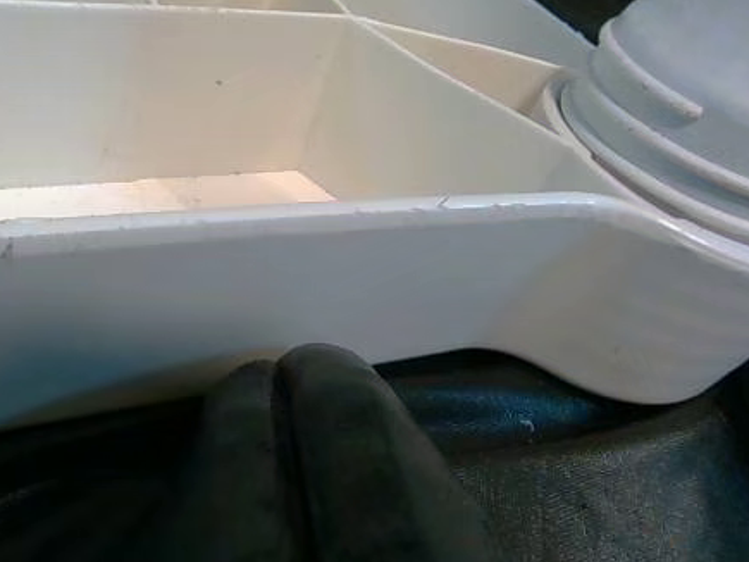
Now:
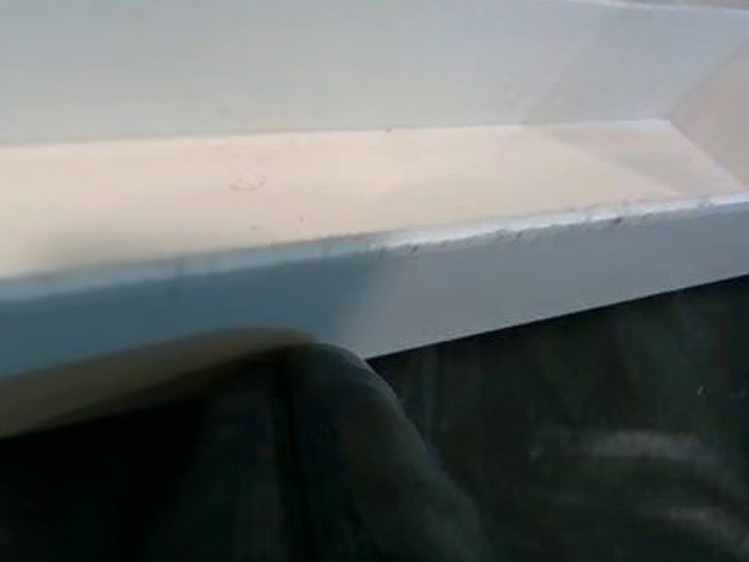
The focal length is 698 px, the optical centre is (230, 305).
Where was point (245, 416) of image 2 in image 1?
on the gripper
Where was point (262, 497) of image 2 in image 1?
on the gripper
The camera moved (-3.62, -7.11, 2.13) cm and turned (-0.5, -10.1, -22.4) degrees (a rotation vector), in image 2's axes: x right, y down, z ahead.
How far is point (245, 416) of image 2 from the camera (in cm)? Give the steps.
Same point in image 1: it moves with the camera, so can't triangulate
Estimated depth: about 7.1 cm
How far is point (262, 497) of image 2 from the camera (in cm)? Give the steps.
Same point in image 1: it moves with the camera, so can't triangulate
Estimated depth: about 6.2 cm
